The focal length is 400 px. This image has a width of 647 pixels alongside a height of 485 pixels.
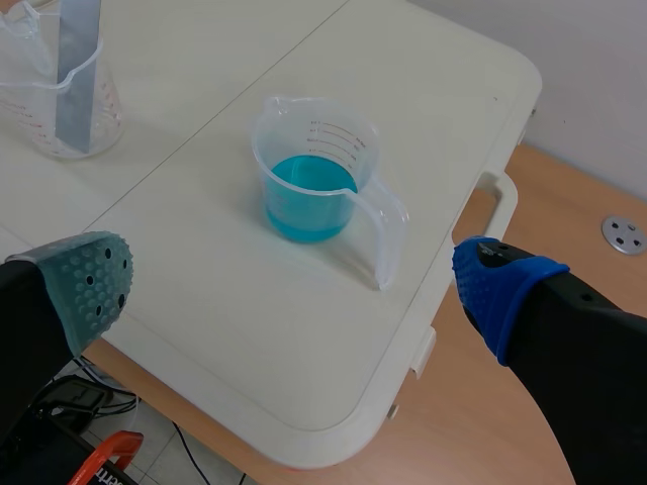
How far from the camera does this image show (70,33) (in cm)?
29.8

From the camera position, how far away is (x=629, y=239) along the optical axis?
0.676m

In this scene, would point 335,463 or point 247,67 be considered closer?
point 335,463

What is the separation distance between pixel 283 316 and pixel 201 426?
19.1 centimetres

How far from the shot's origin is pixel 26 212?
0.315 m

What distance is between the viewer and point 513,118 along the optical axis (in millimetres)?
444

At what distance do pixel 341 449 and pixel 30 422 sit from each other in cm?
36.2

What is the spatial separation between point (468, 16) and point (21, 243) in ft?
2.219

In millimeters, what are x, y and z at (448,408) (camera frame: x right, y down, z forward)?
(150, 212, 497)

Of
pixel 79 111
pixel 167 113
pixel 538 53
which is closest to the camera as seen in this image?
pixel 79 111

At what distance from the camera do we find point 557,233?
662 mm

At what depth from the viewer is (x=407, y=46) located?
19.13 inches

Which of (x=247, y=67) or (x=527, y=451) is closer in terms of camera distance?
(x=247, y=67)

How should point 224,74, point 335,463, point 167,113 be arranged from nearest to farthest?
point 335,463
point 167,113
point 224,74

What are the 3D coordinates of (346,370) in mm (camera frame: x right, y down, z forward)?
(12, 94, 288)

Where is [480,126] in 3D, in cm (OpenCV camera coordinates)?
(16.5, -12.5, 43.2)

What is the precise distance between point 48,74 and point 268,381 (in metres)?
0.316

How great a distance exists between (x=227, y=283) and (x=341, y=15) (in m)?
0.385

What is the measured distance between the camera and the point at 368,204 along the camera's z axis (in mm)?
272

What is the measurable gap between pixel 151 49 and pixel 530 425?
0.640m

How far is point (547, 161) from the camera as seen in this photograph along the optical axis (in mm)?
739

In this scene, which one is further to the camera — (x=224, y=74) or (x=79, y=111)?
(x=224, y=74)

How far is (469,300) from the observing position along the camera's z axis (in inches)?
4.15
